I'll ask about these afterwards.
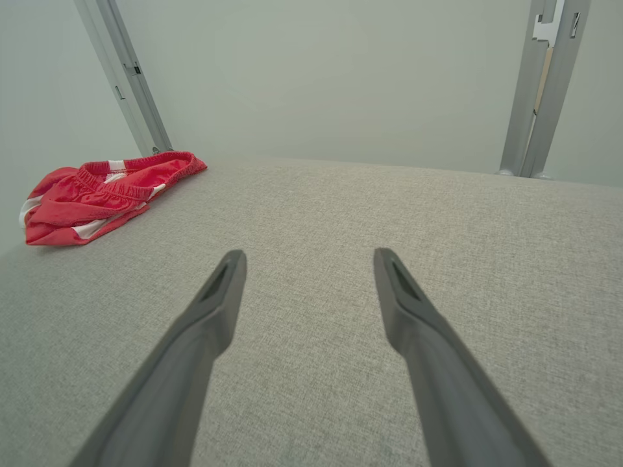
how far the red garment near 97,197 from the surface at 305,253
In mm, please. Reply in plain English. I get 280 millimetres.
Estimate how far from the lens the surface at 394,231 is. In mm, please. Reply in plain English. Around 298 millimetres.
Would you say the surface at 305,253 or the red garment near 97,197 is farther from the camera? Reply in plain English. The red garment near 97,197 is further.
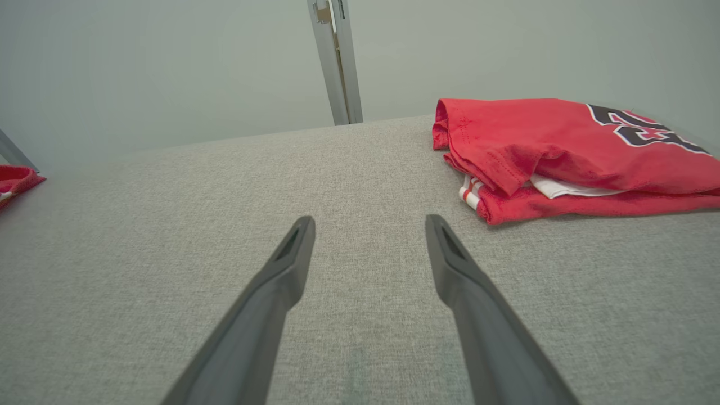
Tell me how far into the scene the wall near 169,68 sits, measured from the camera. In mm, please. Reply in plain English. Roughly 637 millimetres.
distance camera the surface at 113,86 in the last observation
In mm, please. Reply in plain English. Approximately 660 millimetres.
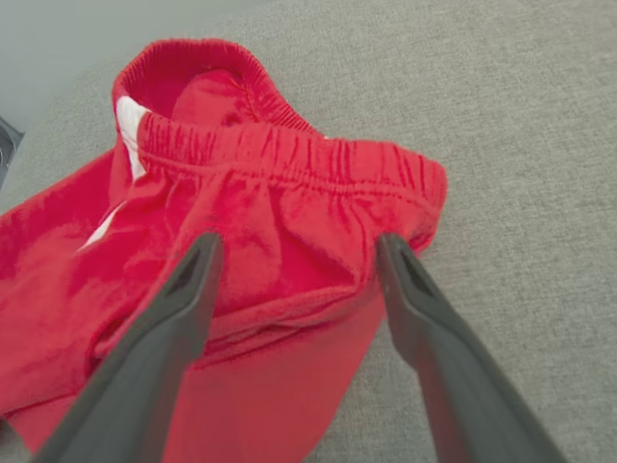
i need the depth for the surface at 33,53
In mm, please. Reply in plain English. It's roughly 566 millimetres from the lens.
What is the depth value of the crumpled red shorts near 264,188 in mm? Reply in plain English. Estimated at 146 millimetres.
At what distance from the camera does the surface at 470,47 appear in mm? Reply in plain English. The camera is 220 millimetres from the surface at 470,47.
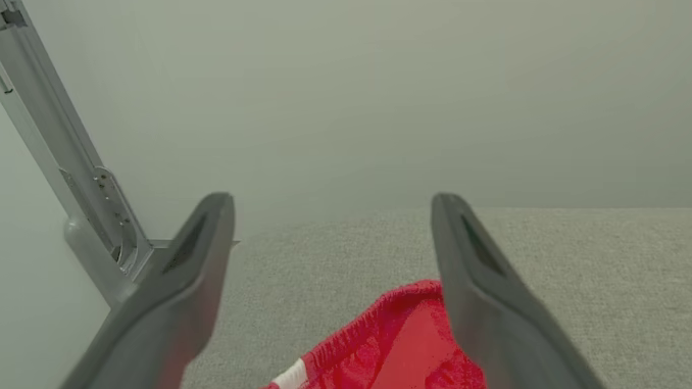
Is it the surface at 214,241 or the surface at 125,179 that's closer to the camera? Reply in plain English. The surface at 214,241 sits closer.
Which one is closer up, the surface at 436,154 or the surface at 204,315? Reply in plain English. The surface at 204,315 is closer to the camera.
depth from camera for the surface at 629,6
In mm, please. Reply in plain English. 525 millimetres.
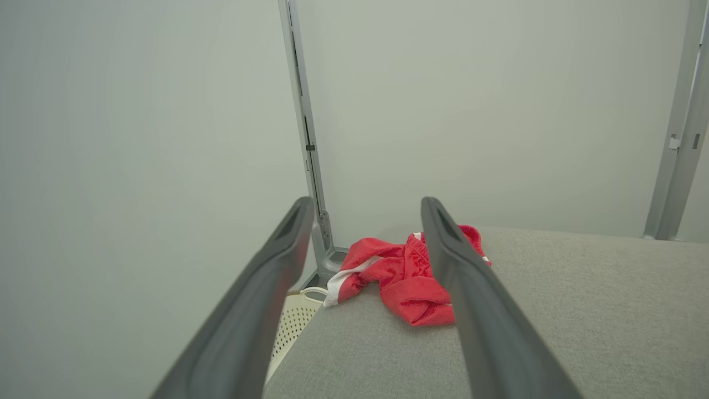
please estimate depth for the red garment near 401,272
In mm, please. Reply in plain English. 360 millimetres from the camera.
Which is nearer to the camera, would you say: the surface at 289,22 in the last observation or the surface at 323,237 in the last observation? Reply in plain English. Going with the surface at 289,22 in the last observation.
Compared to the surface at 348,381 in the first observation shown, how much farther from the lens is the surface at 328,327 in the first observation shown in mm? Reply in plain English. I'd say 31 millimetres.
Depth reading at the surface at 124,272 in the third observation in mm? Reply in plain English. Depth: 149 millimetres.
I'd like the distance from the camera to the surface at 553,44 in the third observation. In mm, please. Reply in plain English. Roughly 209 millimetres.
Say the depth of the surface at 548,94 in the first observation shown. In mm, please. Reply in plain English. That's 549 millimetres.
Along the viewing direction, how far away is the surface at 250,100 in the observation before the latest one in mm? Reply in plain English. Its depth is about 661 millimetres.
